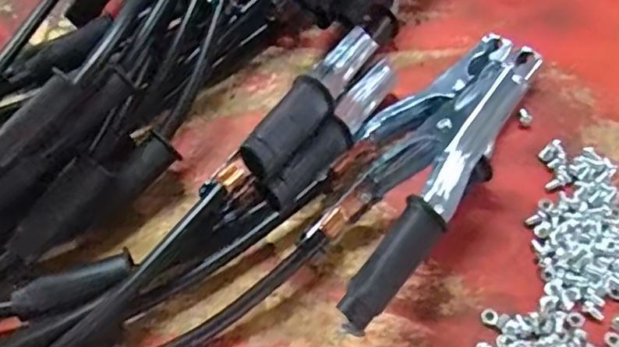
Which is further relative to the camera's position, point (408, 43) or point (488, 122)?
point (408, 43)

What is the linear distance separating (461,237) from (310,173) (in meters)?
0.102

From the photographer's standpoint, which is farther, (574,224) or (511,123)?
(511,123)

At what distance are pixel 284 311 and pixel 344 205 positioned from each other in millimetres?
64

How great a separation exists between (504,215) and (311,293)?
0.119 metres

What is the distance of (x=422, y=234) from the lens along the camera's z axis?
270mm

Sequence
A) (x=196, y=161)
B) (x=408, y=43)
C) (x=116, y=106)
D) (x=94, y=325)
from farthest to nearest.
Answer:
(x=408, y=43) → (x=196, y=161) → (x=116, y=106) → (x=94, y=325)

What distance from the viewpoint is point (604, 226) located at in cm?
33.3

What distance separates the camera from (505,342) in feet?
0.996

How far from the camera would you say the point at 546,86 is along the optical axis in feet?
1.286

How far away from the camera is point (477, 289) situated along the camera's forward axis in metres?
0.323

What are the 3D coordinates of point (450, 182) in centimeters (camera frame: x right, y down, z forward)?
(6.5, 0.4, 27.9)

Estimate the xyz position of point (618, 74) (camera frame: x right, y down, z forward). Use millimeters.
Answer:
(204, -66, 401)

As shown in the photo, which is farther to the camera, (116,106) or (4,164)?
(116,106)

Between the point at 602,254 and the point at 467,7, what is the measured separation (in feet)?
0.660

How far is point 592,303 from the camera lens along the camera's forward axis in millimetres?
313

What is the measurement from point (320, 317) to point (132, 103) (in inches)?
6.13

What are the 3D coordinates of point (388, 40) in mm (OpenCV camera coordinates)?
(53, -88, 405)

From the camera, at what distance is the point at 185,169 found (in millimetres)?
363

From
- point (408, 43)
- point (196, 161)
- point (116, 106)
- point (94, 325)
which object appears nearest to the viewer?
point (94, 325)

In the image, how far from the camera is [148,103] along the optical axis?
13.61 inches

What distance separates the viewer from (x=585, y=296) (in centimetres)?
31.4
